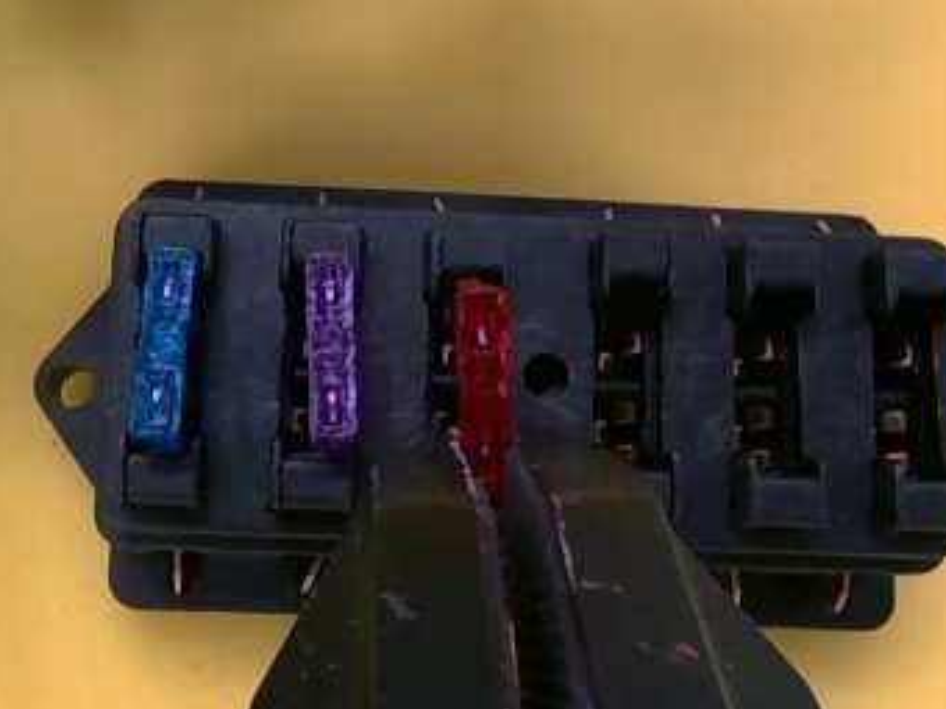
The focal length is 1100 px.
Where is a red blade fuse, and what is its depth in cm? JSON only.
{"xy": [474, 354], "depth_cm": 11.1}
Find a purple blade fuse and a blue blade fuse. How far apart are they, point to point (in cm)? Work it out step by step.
Purple blade fuse: at (326, 354), depth ≈ 11.1 cm
Blue blade fuse: at (162, 354), depth ≈ 10.8 cm
Gap in the image plane ≈ 1.6 cm
Depth gap = 11.1 - 10.8 = 0.3 cm
Distance = √(gap in the image plane² + depth gap²) = √(1.6² + 0.3²) = 1.6 cm
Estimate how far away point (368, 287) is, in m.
0.115
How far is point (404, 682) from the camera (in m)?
0.063
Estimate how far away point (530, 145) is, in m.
0.145
